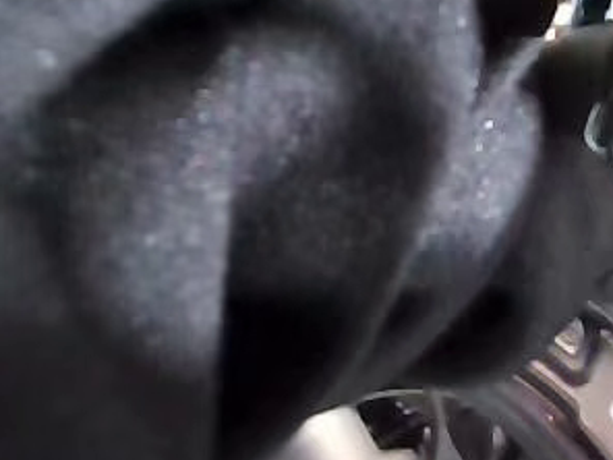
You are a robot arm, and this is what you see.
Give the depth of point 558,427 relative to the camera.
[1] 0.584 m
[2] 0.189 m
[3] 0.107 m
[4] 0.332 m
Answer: 4
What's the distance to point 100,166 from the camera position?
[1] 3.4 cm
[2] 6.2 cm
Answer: 2
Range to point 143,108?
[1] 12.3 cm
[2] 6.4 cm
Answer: 2
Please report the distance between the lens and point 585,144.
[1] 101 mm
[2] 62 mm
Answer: 1
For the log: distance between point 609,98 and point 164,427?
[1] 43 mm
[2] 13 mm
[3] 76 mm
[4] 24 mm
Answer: 3
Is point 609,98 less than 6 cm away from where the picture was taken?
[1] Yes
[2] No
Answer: 2
